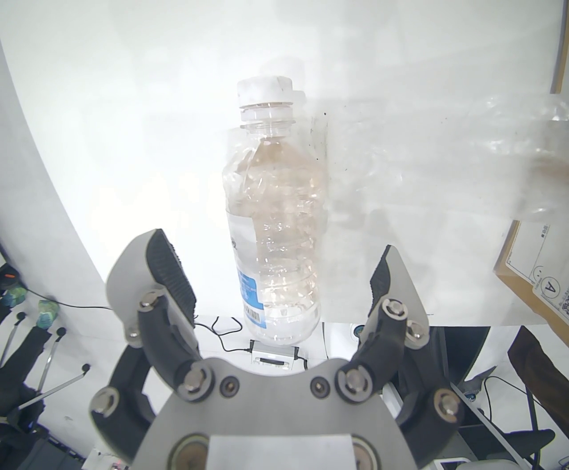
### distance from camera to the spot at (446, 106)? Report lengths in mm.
130 millimetres

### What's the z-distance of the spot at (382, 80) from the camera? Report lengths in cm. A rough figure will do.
13 centimetres

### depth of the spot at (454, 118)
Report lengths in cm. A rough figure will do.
13 centimetres

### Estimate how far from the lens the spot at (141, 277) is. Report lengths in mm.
88 millimetres

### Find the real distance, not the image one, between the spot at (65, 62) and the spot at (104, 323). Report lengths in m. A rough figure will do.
1.66 metres

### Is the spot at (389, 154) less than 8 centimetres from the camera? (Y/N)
N

